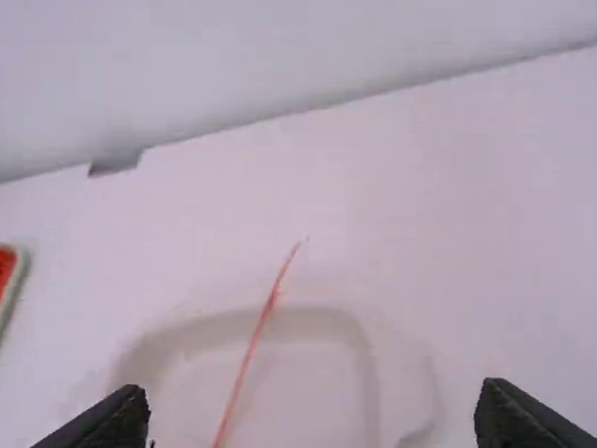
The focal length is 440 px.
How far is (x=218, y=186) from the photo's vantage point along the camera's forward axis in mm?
465

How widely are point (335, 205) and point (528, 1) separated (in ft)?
0.968

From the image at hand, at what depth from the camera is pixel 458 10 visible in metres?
0.455

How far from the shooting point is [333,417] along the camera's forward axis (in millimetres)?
284

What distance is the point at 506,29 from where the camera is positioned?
0.471 m

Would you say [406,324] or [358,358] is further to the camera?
[406,324]

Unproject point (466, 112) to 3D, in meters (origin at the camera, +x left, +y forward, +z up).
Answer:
(-0.177, 0.458, 0.117)

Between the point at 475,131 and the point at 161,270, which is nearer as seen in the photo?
the point at 161,270

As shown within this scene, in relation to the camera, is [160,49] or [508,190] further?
[160,49]

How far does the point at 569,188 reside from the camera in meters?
0.367

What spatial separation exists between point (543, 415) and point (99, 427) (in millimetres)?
76

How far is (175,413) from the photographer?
12.16 inches

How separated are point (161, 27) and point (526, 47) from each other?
0.393 metres

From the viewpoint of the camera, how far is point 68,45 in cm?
45.7

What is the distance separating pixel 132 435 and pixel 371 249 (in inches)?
11.82

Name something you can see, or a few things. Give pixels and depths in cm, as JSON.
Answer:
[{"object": "white dish", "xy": [398, 377], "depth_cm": 26.5}]

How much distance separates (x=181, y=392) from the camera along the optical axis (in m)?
0.319

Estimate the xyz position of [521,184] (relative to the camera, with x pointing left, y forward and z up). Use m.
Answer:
(-0.196, 0.380, 0.034)
